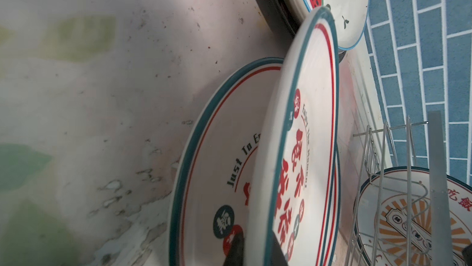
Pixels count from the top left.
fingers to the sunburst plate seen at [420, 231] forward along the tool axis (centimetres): 11.6
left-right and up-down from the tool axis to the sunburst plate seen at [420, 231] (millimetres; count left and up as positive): (-225, -155)
